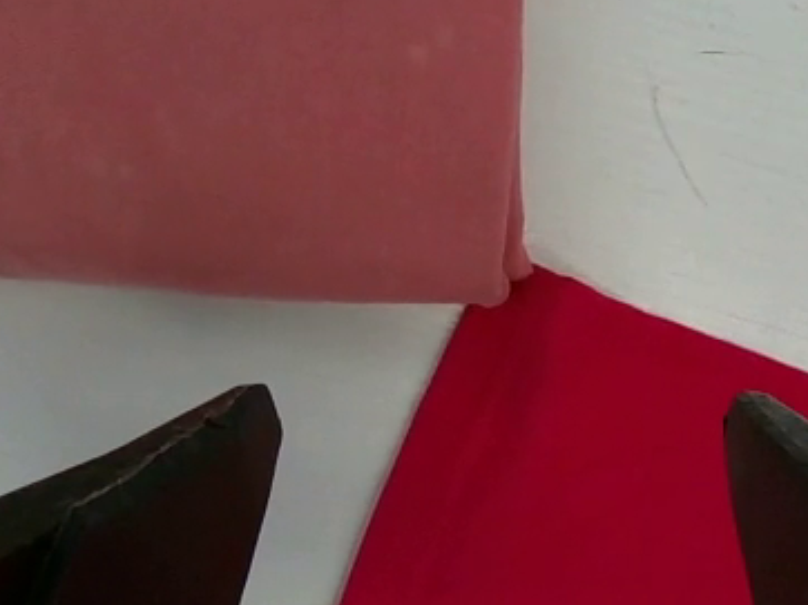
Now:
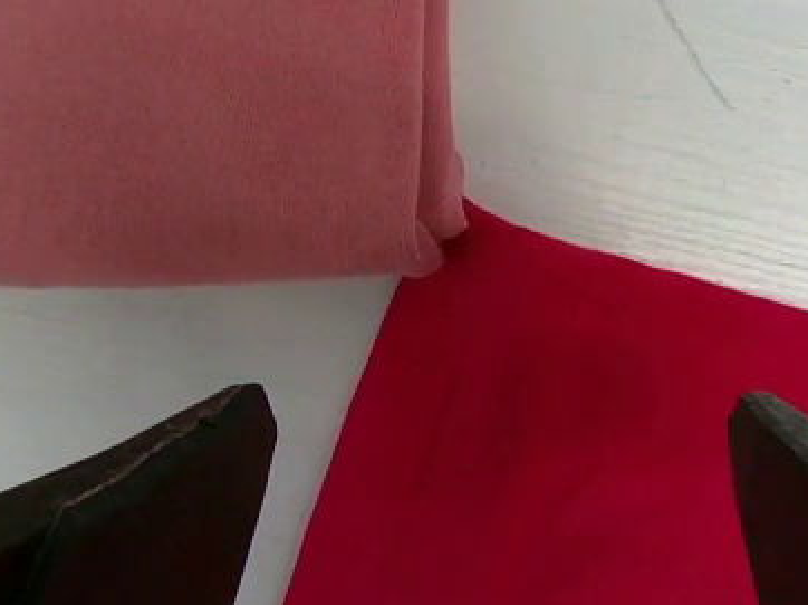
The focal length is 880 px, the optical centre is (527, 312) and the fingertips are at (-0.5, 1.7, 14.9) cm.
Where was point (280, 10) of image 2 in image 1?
[414, 111]
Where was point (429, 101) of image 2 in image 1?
[516, 183]
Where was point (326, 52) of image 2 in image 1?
[444, 143]
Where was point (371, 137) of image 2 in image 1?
[474, 204]
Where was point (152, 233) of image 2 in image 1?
[275, 259]
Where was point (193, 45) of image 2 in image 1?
[346, 130]
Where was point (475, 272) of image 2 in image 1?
[522, 308]
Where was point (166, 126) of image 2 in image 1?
[302, 183]
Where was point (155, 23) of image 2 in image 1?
[317, 113]
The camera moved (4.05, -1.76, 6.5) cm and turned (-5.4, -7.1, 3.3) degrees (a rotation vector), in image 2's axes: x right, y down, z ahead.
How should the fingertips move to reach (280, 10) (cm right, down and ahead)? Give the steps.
Same point in image 1: (414, 111)
Lens distortion: small
With the camera's turn undone = (414, 111) rotated by (5.4, 7.1, -3.3) degrees = (508, 28)
Parallax in x = 508 − 280 = 228 px
Pixels from centre = 508 − 527 = -19 px
Depth = (focal length × move right − pixels from centre × move ahead) / parallax = (880 × 4.05 − (-19) × 6.5) / 228 = (3564 − (-123.5)) / 228 = 3687.5 / 228 = 16.2 cm
Right of the camera = (x − centre x) × depth / focal length = (280 − 527) × 16.2 / 880 = -4.5 cm
Down from the camera = (y − centre y) × depth / focal length = (10 − 312) × 16.2 / 880 = -5.6 cm
From the fingertips = (right, down, depth) − fingertips = (-4.5, -5.6, 16.2) − (-0.5, 1.7, 14.9) = (-4.0, -7.3, 1.3) cm
Would closing now pinch that exact spot? no
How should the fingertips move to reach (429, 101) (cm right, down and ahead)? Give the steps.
Same point in image 1: (516, 183)
Lens distortion: small
With the camera's turn undone = (516, 183) rotated by (5.4, 7.1, -3.3) degrees = (616, 93)
Parallax in x = 616 − 429 = 187 px
Pixels from centre = 616 − 527 = 89 px
Depth = (focal length × move right − pixels from centre × move ahead) / parallax = (880 × 4.05 − 89 × 6.5) / 187 = (3564 − 578.5) / 187 = 2985.5 / 187 = 16.0 cm
Right of the camera = (x − centre x) × depth / focal length = (429 − 527) × 16.0 / 880 = -1.8 cm
Down from the camera = (y − centre y) × depth / focal length = (101 − 312) × 16.0 / 880 = -3.8 cm
From the fingertips = (right, down, depth) − fingertips = (-1.8, -3.8, 16.0) − (-0.5, 1.7, 14.9) = (-1.3, -5.5, 1.1) cm
Would closing now pinch that exact spot? no
